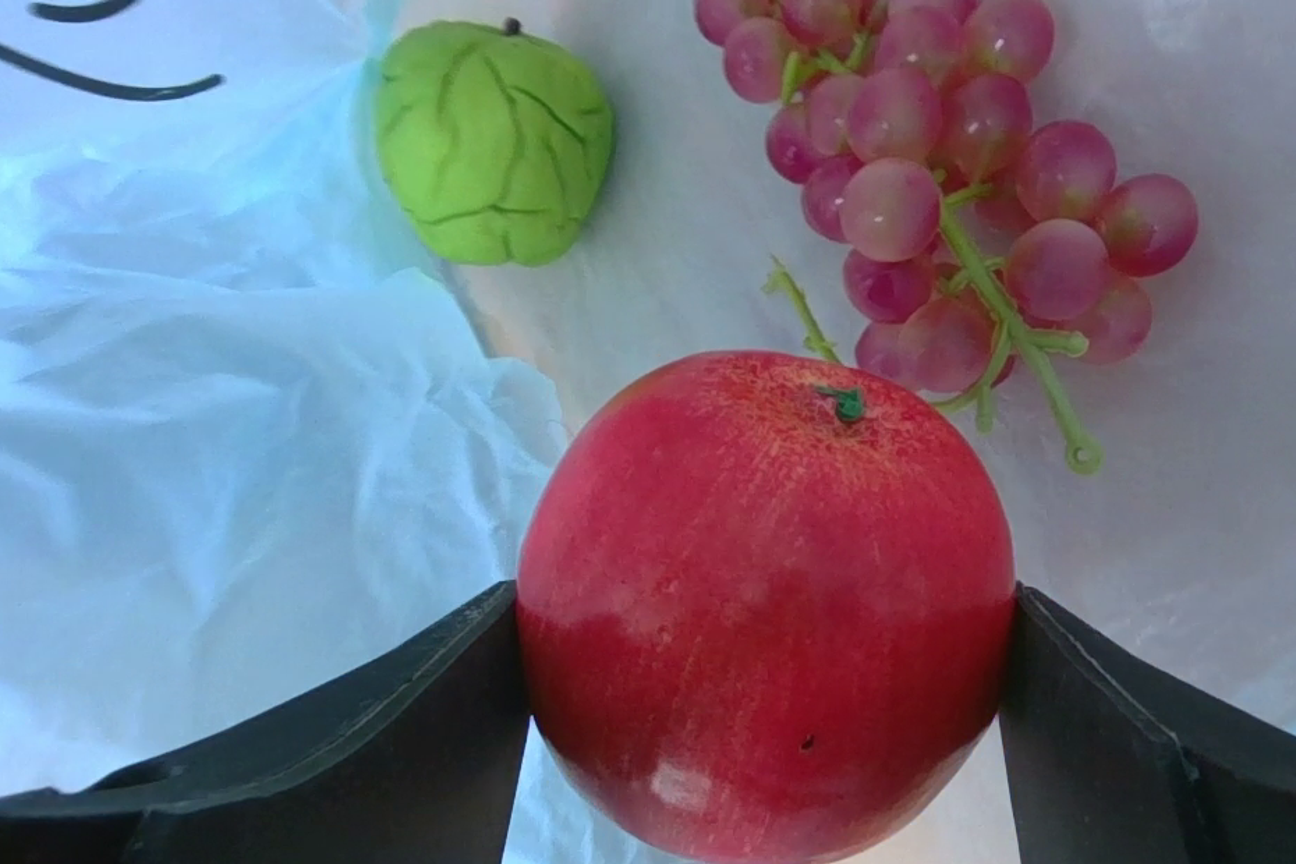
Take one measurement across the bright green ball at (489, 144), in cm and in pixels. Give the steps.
Physical span ≈ 6.7 cm
Edges: (375, 136), (612, 154)
Span in the image = √((612 − 375)² + (154 − 136)²) = 238 px
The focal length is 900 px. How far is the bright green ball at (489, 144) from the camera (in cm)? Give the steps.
Depth = focal length × physical span ÷ span in the image = 900 × 6.7 ÷ 238 = 25.3 cm
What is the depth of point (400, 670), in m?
0.10
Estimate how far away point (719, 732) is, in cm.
10.9
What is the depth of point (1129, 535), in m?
0.19
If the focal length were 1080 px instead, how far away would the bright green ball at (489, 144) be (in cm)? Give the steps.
Depth = focal length × physical span ÷ span in the image = 1080 × 6.7 ÷ 238 = 30.4 cm
